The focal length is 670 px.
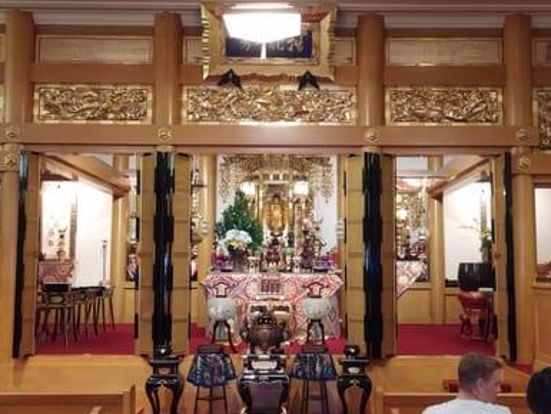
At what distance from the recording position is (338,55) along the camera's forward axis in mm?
6458

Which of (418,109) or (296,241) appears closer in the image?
(418,109)

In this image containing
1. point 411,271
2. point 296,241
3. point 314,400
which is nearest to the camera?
point 314,400

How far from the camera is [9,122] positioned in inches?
247

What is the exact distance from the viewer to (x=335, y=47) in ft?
21.1

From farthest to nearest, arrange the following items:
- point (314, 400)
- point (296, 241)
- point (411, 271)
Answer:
point (296, 241) > point (411, 271) > point (314, 400)

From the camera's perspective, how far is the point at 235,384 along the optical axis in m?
6.03

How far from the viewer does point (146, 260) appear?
625 cm

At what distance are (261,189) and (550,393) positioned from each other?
359 inches

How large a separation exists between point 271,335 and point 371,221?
141cm

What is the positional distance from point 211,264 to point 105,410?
6294 mm

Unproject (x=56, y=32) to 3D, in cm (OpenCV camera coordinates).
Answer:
(-210, -168, 652)

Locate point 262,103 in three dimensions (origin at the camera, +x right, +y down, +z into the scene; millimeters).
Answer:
(-122, -986, 6432)

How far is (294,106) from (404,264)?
3666 millimetres

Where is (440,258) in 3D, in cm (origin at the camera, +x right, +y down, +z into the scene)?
(261, 82, 1059)

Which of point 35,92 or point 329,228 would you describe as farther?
point 329,228

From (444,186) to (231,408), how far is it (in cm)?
533

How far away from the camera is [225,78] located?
20.7ft

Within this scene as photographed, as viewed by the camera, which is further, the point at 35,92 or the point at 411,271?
the point at 411,271

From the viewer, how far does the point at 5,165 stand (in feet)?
20.6

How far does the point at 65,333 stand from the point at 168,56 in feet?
12.4

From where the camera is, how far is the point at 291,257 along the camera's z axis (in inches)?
390

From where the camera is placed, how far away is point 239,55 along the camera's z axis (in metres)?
6.33
